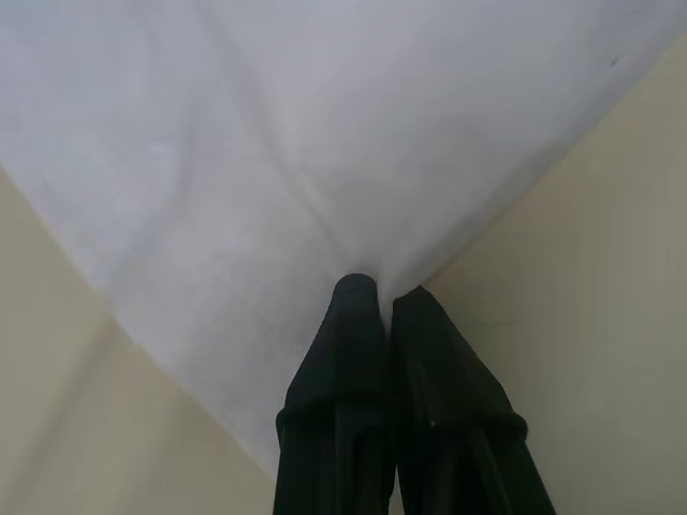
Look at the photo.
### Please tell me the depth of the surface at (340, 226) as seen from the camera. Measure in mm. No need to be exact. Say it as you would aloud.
Ninety-one millimetres.

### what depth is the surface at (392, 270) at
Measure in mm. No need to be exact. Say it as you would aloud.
Eighty-seven millimetres.

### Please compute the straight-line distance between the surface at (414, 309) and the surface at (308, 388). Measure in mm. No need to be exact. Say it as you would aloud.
Twenty-two millimetres.

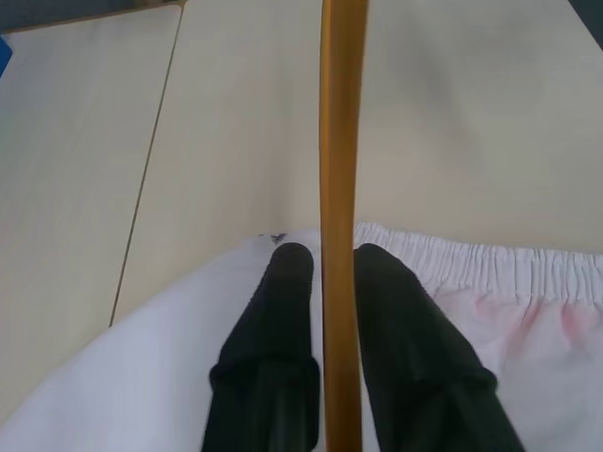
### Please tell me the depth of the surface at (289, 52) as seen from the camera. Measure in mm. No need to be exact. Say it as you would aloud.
Three hundred seventy-four millimetres.

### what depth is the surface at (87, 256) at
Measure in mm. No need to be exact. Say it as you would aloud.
Two hundred eighty-seven millimetres.

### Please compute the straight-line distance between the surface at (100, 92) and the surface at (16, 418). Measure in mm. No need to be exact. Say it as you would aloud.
Three hundred fourteen millimetres.

